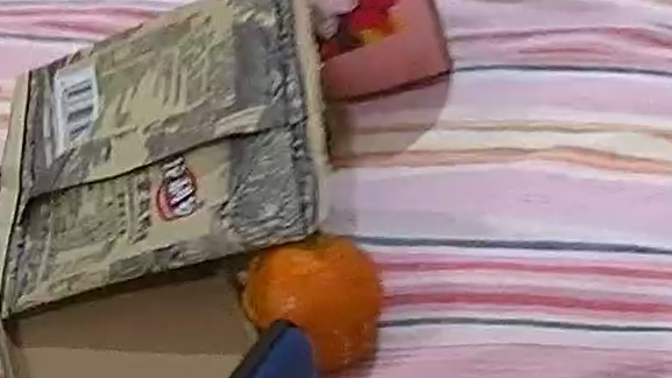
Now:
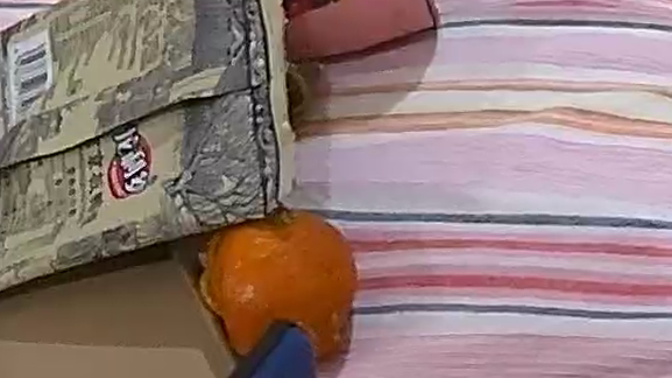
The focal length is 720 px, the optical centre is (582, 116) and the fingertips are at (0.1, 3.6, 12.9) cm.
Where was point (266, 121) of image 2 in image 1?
[304, 155]
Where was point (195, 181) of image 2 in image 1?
[240, 206]
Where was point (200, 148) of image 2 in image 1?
[245, 177]
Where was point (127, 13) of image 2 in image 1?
[170, 54]
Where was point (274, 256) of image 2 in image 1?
[312, 273]
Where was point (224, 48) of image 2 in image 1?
[264, 88]
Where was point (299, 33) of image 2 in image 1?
[330, 75]
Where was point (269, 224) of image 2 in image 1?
[307, 245]
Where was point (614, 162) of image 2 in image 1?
[610, 195]
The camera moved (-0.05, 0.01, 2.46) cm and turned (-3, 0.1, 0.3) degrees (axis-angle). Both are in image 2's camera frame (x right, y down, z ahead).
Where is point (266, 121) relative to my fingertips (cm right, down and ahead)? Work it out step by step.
Match in image 1: (304, 155)
Lens distortion: too large to triangulate
Depth ≈ 15.8 cm
Right of the camera ≈ -7.5 cm
Down from the camera ≈ 0.1 cm
Offset = (right, down, depth) - fingertips = (-7.5, 0.1, 15.8) - (0.1, 3.6, 12.9) = (-7.6, -3.5, 2.9) cm
Is that point where the fingertips would close? no
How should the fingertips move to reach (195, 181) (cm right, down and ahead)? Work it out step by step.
Match in image 1: (240, 206)
Lens distortion: too large to triangulate
Depth ≈ 15.0 cm
Right of the camera ≈ -9.0 cm
Down from the camera ≈ 1.5 cm
Offset = (right, down, depth) - fingertips = (-9.0, 1.5, 15.0) - (0.1, 3.6, 12.9) = (-9.1, -2.1, 2.1) cm
Is that point where the fingertips would close? no
